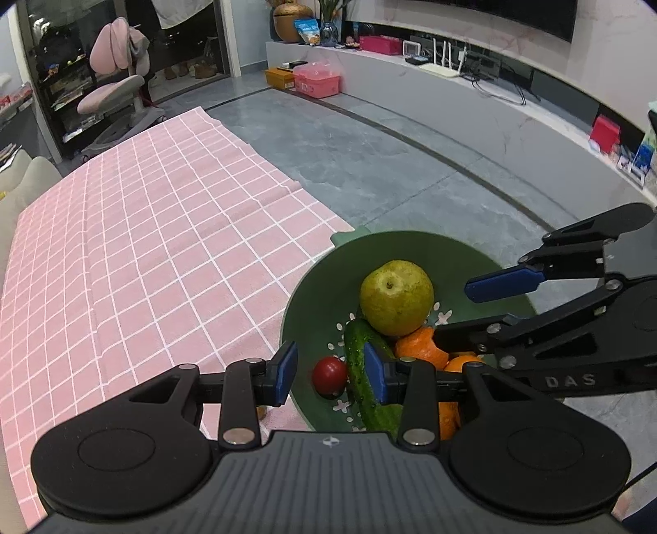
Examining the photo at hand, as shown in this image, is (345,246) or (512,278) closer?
(512,278)

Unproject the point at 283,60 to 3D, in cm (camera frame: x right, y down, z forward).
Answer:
(-39.3, -174.0, 202.7)

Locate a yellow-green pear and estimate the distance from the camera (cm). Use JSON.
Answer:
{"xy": [396, 298], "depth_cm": 22.6}

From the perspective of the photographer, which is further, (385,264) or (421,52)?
(421,52)

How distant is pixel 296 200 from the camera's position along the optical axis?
418mm

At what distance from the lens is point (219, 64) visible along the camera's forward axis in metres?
2.420

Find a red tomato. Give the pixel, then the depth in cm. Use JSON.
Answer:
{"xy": [329, 375], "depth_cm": 22.7}

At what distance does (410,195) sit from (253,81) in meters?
1.935

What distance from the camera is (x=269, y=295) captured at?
32.1 cm

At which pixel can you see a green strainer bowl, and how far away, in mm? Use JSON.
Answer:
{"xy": [411, 245], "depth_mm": 264}

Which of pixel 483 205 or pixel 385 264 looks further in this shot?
pixel 483 205

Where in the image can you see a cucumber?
[358,357]

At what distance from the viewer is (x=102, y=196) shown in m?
0.474

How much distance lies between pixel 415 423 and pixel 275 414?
0.209m

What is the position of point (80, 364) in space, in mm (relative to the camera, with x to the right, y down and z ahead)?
(-299, 107, 262)

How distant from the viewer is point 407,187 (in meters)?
1.107

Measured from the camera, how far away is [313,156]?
125.8 cm

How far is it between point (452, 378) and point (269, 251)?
296 mm

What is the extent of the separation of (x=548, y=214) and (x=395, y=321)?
1.184m

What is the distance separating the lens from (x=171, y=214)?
1.364 ft

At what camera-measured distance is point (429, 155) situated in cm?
125.2
